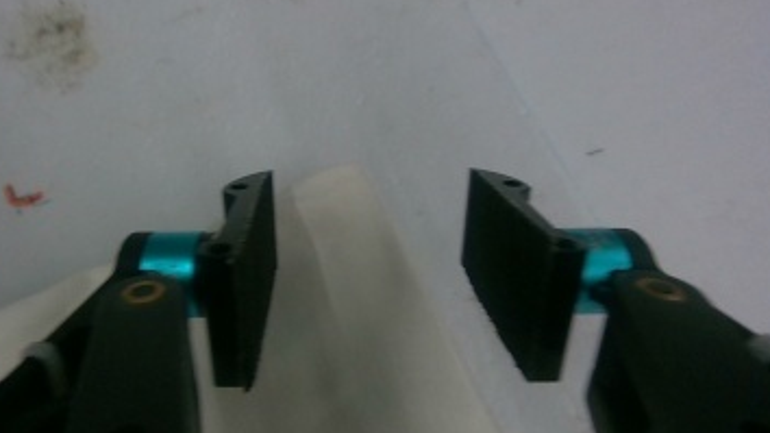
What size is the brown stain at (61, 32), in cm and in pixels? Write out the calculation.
True size ≈ 2.6 cm
Edge pixels: (29, 71), (81, 10)
Size in the image = √((81 - 29)² + (71 - 10)²) = 80 px
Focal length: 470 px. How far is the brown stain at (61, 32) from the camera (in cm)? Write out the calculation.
Depth = focal length × true size / size in the image = 470 × 2.6 / 80 = 15.3 cm
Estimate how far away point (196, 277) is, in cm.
7.8
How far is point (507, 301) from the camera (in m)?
0.088
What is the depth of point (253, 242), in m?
0.086
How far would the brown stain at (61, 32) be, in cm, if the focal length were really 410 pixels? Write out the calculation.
Depth = focal length × true size / size in the image = 410 × 2.6 / 80 = 13.3 cm
